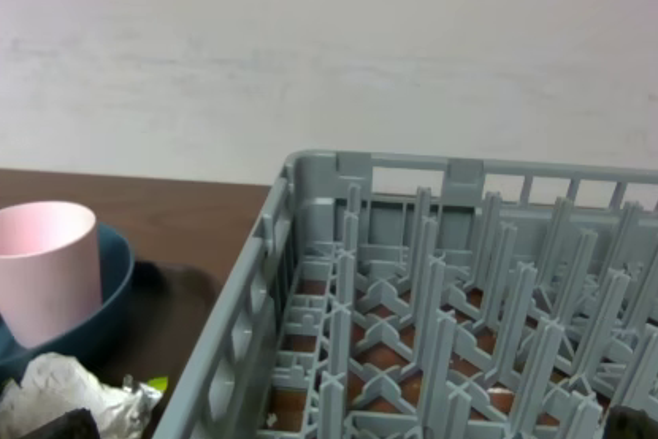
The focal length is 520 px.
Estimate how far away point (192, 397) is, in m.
0.191
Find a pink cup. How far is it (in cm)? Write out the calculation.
Location: (49, 232)
Edge pixels: (16, 206), (79, 323)
Size in the image = √((79 − 16)² + (323 − 206)²) = 133 px
True size ≈ 9.1 cm
Depth = focal length × true size ÷ size in the image = 520 × 9.1 ÷ 133 = 35.6 cm
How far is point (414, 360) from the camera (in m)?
0.337
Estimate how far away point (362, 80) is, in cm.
53.5
